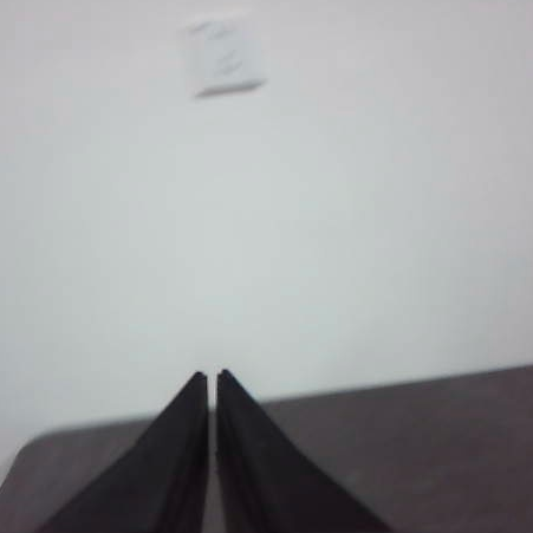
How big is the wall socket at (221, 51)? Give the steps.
True size ≈ 10.3 cm
Edges: (214, 14), (229, 93)
Size in the image = √((229 - 214)² + (93 - 14)²) = 80 px
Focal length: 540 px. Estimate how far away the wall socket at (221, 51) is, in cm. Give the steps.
Depth = focal length · true size / size in the image = 540 · 10.3 / 80 = 69.5 cm
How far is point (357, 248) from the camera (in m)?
0.775
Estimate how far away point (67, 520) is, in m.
0.070
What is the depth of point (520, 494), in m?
0.581
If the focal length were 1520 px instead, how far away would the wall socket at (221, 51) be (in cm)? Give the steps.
Depth = focal length · true size / size in the image = 1520 · 10.3 / 80 = 195.7 cm
